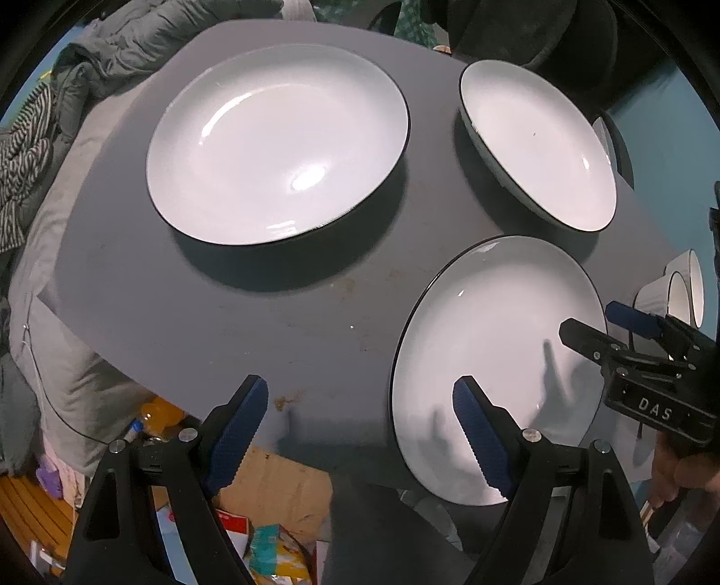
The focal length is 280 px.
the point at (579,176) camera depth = 6.7 in.
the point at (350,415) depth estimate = 6.3 in.
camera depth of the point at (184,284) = 6.1 in.
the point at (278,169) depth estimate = 6.3 in.
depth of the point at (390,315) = 6.5 in.
